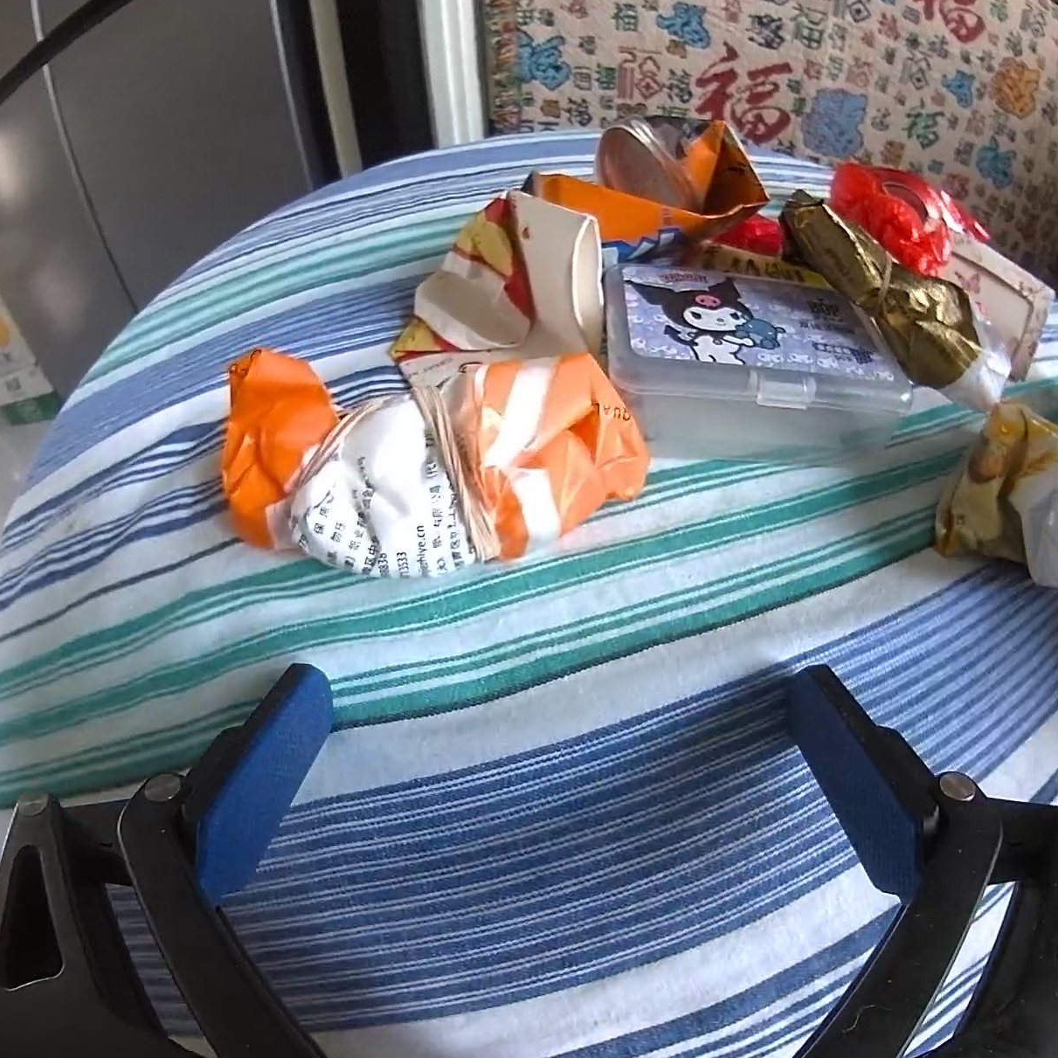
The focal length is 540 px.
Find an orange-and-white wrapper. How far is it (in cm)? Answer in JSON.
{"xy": [425, 481], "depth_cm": 11.4}
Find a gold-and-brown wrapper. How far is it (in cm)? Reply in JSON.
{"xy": [924, 320], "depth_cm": 12.4}
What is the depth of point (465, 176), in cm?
29.6
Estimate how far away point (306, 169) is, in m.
0.501
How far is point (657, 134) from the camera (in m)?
0.148
